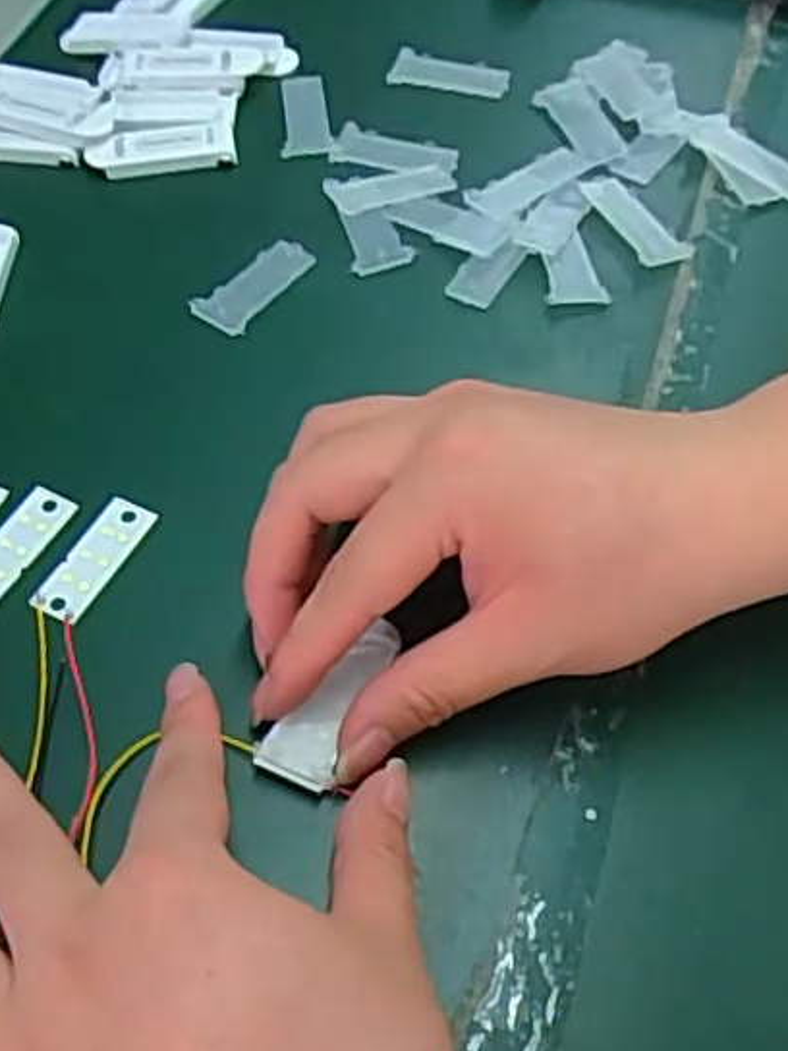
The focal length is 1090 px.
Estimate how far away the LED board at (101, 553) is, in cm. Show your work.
Edge pixels: (139, 505), (49, 616)
Actual size ~ 4.3 cm
Size in the image = sqrt((139 - 49)**2 + (616 - 505)**2) = 143 px
Depth = focal length * actual size / size in the image = 1090 * 4.3 / 143 = 32.8 cm
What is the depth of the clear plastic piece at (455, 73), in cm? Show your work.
Edge pixels: (391, 66), (509, 83)
Actual size ~ 4.9 cm
Size in the image = sqrt((509 - 391)**2 + (83 - 66)**2) = 119 px
Depth = focal length * actual size / size in the image = 1090 * 4.9 / 119 = 44.9 cm
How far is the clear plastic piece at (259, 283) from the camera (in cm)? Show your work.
Edge pixels: (206, 324), (309, 253)
Actual size ~ 4.5 cm
Size in the image = sqrt((309 - 206)**2 + (324 - 253)**2) = 125 px
Depth = focal length * actual size / size in the image = 1090 * 4.5 / 125 = 39.2 cm
